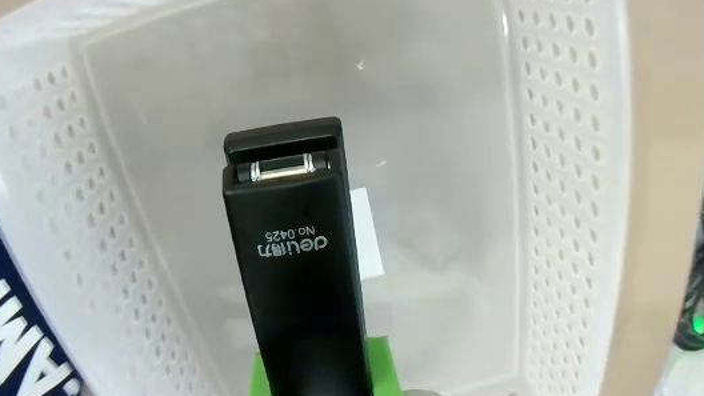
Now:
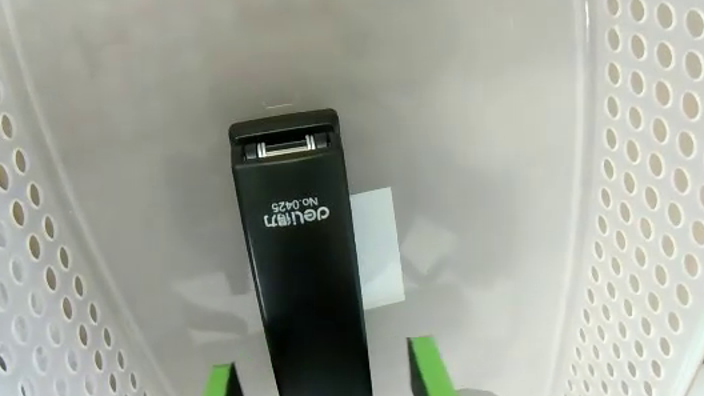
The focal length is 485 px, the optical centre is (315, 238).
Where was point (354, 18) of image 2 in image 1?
[330, 69]
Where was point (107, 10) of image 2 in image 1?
[161, 68]
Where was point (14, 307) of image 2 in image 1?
[99, 271]
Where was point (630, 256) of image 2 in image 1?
[555, 234]
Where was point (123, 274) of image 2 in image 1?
[172, 256]
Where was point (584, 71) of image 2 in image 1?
[509, 94]
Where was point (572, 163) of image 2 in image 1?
[507, 164]
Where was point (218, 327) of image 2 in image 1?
[242, 296]
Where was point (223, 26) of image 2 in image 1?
[241, 79]
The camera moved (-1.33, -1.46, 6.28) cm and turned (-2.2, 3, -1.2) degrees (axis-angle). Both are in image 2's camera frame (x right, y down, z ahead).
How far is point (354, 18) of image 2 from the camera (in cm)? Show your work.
Same point in image 1: (330, 69)
Lens distortion: too large to triangulate
Estimated depth ≈ 13.0 cm
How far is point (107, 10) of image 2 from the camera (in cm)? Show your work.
Same point in image 1: (161, 68)
Lens distortion: too large to triangulate
Estimated depth ≈ 12.0 cm
